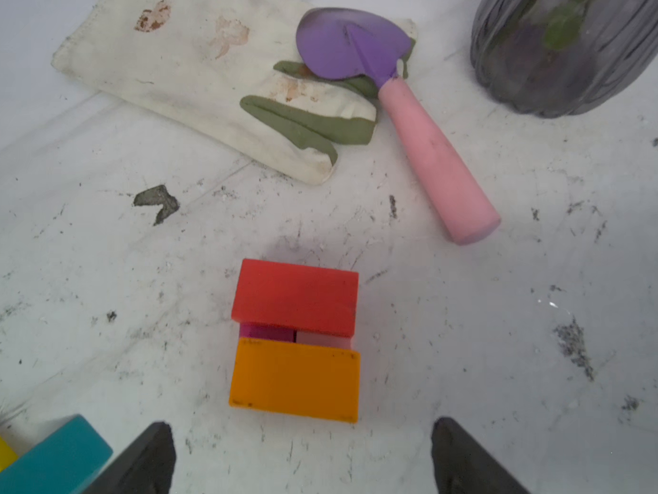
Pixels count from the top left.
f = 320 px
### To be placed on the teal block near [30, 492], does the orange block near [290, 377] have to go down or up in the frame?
Down.

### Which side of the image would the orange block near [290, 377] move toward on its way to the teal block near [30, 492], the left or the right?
Left.

